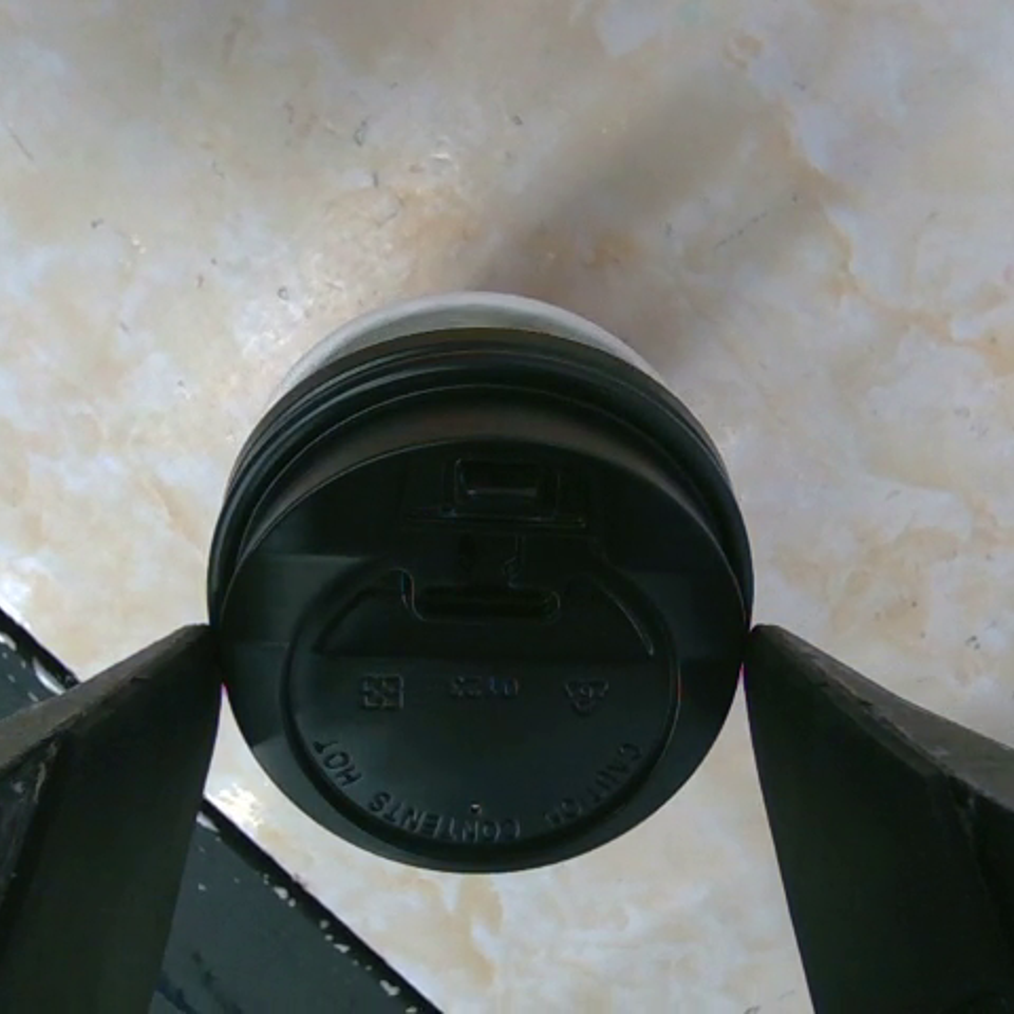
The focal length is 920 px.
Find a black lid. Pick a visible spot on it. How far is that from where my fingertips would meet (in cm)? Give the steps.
Where the fingertips would meet: at (483, 639), depth ≈ 14.9 cm
Black lid: at (478, 571), depth ≈ 12.8 cm
Forward = object depth - fingertip depth = 12.8 - 14.9 = -2.1 cm
Right of the fingertips ≈ 0.0 cm
Down from the fingertips ≈ -1.2 cm
Total distance = √(forward² + right² + down²) = √((-2.1)² + 0.0² + (-1.2)²) = 2.4 cm
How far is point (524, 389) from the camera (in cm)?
12.8
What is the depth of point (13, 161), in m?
0.239
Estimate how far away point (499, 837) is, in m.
0.146
